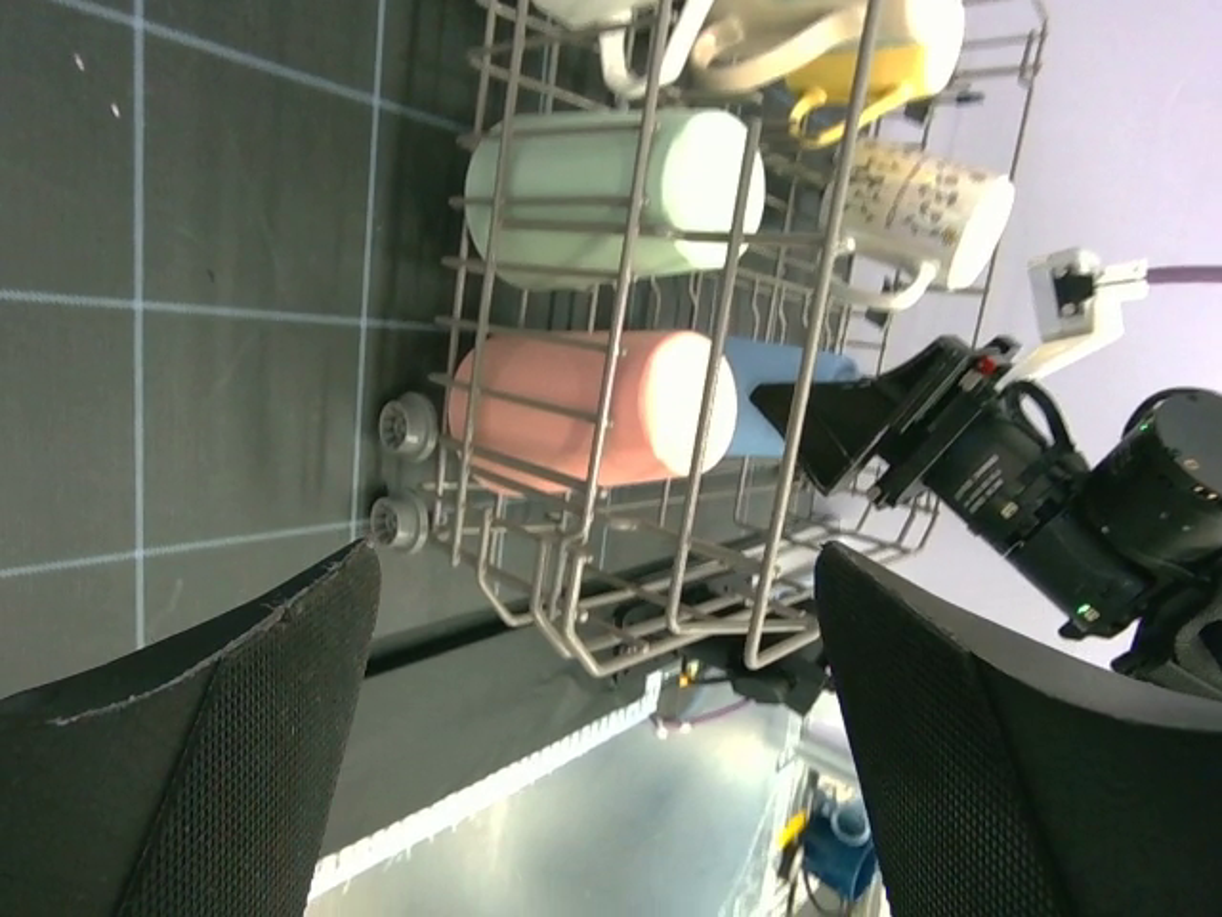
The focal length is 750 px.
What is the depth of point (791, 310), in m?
0.70
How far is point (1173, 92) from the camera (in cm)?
65.2
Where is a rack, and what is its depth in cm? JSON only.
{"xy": [739, 526], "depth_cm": 69.0}
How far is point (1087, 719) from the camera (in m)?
0.06
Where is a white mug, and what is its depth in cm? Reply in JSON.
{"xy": [927, 214], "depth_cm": 54.1}
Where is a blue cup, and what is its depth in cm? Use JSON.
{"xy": [757, 363], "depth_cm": 44.9}
